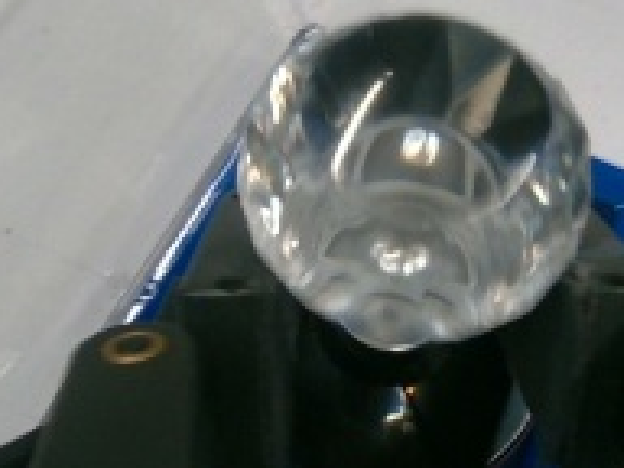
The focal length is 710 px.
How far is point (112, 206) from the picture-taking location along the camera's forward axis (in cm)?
15.7

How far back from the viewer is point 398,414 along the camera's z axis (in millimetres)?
103

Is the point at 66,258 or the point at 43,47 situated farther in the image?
the point at 43,47

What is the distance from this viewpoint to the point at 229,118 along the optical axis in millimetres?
167

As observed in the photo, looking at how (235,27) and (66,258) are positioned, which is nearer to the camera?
(66,258)

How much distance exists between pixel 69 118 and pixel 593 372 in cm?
13.1

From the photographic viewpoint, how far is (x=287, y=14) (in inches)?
7.09

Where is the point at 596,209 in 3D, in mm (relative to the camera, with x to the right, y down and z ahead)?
(58, -5, 139)

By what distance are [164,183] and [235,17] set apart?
0.160 ft

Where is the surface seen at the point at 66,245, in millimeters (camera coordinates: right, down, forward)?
(-52, 3, 153)

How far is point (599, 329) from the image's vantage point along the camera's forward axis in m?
0.078

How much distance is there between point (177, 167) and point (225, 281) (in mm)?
81

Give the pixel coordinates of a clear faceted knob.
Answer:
[411, 186]

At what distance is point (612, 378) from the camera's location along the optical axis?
7.9cm

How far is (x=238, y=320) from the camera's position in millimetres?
82

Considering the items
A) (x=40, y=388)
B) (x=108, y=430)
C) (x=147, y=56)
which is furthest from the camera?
(x=147, y=56)

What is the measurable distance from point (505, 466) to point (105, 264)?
0.296 feet

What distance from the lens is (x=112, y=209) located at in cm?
15.7
